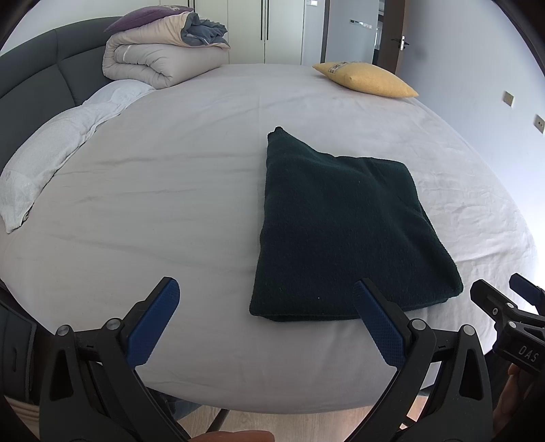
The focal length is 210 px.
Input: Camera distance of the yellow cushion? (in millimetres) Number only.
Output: 646
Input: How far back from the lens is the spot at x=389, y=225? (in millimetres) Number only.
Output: 199
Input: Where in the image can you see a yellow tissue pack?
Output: Not visible.
